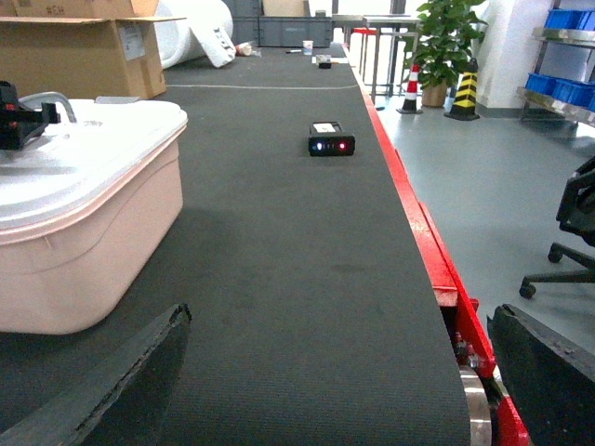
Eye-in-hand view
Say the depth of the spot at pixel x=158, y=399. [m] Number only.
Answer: 0.086
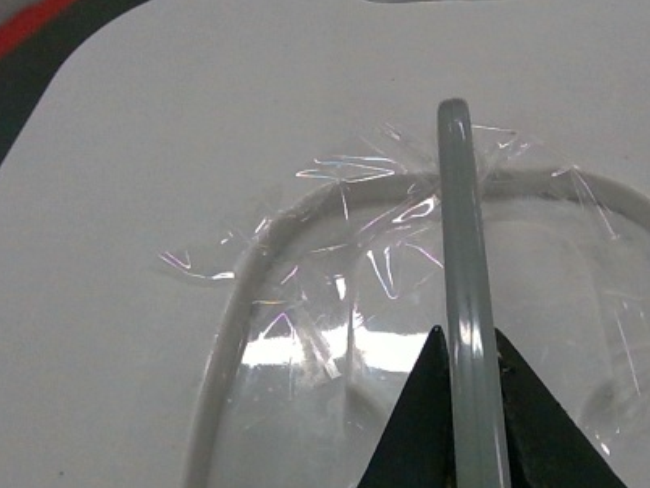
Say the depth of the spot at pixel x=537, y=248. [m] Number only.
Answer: 0.130
